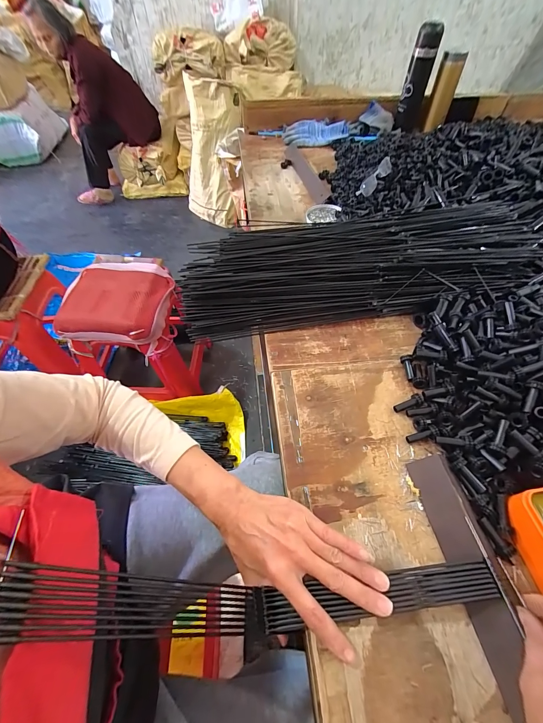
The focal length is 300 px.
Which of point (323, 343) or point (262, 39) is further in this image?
point (262, 39)

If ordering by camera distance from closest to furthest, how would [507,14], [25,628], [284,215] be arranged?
[25,628] → [284,215] → [507,14]

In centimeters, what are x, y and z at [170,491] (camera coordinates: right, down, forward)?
(-14.7, 19.1, 44.2)

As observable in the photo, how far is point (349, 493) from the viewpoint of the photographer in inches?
13.66

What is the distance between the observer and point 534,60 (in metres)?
1.768

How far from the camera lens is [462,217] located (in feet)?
1.768

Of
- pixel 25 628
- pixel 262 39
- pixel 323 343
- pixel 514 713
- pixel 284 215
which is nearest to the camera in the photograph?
pixel 25 628

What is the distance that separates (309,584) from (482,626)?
0.516ft

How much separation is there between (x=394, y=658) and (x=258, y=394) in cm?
100.0

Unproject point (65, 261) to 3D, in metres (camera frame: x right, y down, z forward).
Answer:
(-1.104, -0.538, 1.623)

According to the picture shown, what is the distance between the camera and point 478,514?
12.72 inches

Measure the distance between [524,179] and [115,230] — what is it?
1.947m

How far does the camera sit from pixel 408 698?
254 mm

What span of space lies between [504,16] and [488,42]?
11.6cm

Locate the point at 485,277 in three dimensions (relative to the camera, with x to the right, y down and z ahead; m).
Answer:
(0.339, -0.133, 0.479)

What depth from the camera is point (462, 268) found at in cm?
48.2

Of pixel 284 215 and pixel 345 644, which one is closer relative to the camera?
pixel 345 644

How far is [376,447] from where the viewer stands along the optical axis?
37.9 cm

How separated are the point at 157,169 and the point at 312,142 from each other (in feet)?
4.771

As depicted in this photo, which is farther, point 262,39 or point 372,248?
point 262,39

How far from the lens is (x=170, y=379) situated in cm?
105.5

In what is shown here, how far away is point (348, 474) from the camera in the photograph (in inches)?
14.14

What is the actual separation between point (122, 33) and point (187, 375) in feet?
7.248
